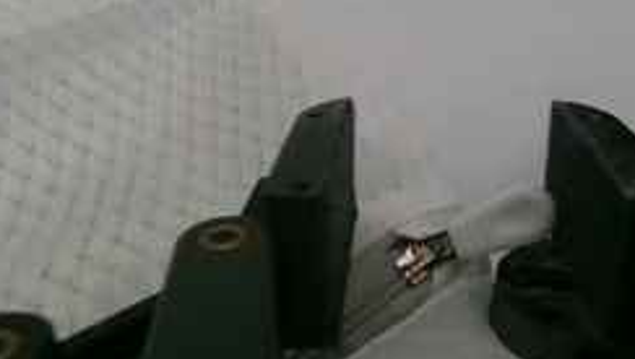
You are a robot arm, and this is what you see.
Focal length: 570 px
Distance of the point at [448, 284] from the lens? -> 142 mm.
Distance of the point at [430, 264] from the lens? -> 136 mm.
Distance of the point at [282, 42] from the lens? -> 188 mm.
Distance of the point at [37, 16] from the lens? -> 169 mm.
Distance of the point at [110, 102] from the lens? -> 164 mm.
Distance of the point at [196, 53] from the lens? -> 178 mm.
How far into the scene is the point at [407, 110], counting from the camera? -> 190 mm.
